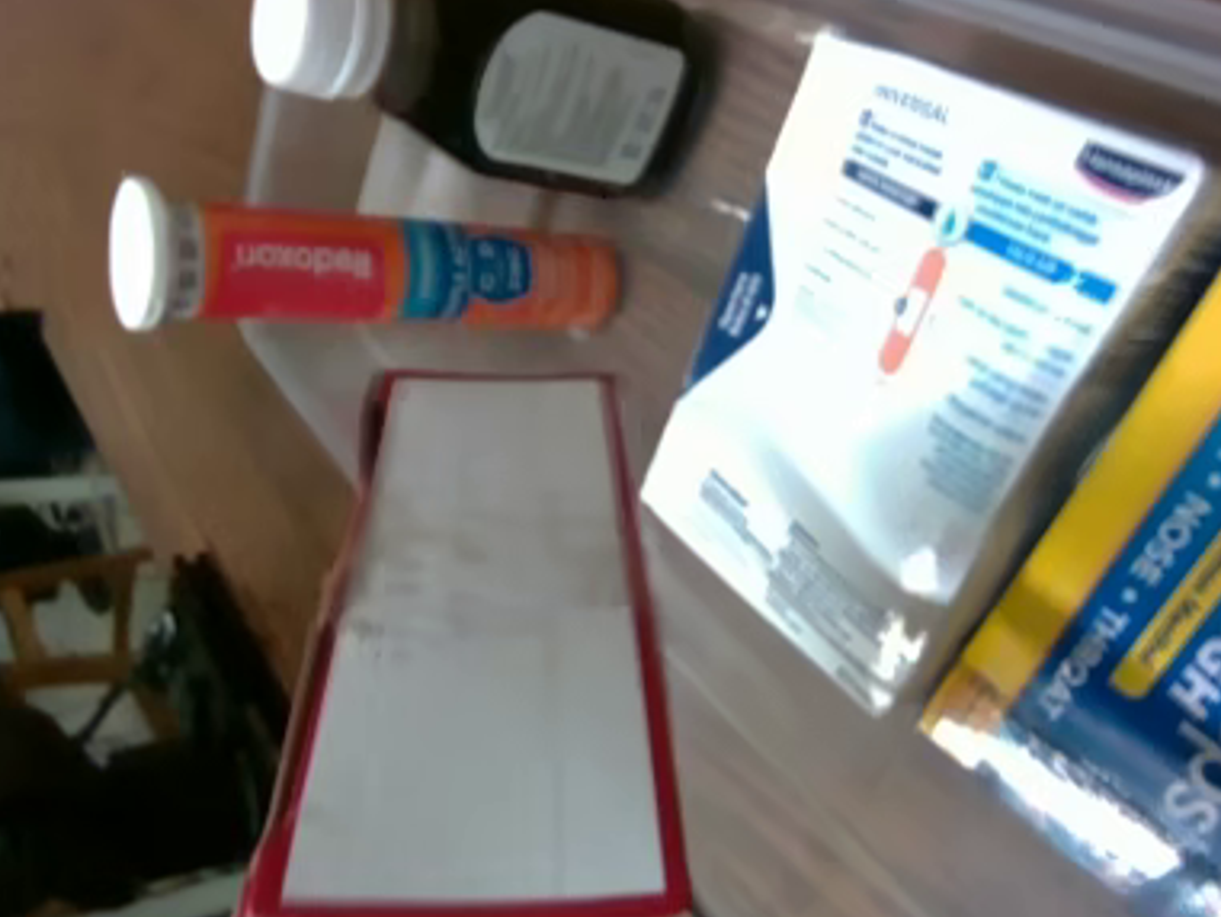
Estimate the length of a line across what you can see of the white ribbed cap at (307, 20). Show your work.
Real size ≈ 3.0 cm
Endpoints: (255, 11), (388, 34)
Apparent size = √((388 - 255)² + (34 - 11)²) = 135 px
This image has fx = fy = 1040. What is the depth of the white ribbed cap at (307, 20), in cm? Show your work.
Depth = focal length × real size / apparent size = 1040 × 3.0 / 135 = 23.1 cm
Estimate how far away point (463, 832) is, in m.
0.071
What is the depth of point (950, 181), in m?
0.176
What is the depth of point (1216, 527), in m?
0.156
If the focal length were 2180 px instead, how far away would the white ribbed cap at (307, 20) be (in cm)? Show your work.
Depth = focal length × real size / apparent size = 2180 × 3.0 / 135 = 48.4 cm
